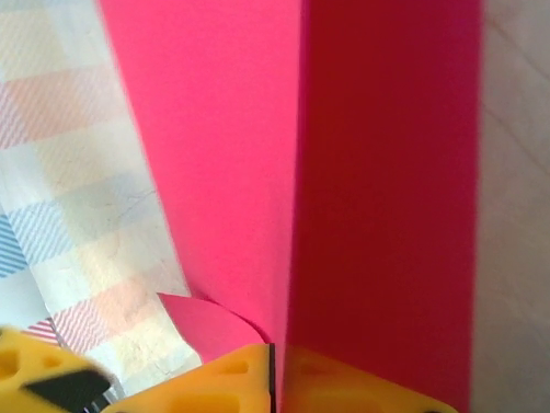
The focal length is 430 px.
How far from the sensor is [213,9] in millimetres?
81

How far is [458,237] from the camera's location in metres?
0.059

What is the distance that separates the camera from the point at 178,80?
100 millimetres

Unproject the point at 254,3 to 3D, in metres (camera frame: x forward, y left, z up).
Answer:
(0.073, 0.003, 0.034)

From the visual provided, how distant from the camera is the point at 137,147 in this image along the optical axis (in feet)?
0.444

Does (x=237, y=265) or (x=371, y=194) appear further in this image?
(x=237, y=265)

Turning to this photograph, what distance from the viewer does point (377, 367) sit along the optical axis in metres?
0.079

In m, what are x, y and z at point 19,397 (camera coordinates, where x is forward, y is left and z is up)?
(0.133, 0.080, -0.060)

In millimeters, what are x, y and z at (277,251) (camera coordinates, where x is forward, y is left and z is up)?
(94, -1, -10)

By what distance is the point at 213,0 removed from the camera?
0.264 ft

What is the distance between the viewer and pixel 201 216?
0.381 ft

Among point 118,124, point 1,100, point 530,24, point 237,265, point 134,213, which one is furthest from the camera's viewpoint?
point 1,100

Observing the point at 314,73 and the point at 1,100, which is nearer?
the point at 314,73

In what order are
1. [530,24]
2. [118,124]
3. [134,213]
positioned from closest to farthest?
[530,24], [118,124], [134,213]

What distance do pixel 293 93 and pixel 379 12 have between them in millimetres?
22

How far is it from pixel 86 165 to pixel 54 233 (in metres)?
0.161

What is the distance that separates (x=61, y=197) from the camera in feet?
0.822

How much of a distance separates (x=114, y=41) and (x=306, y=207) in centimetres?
7.9

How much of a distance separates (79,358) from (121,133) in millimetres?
76

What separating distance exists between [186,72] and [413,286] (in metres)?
0.066

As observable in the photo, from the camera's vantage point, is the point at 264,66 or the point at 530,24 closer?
the point at 530,24

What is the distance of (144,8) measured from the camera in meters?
0.099
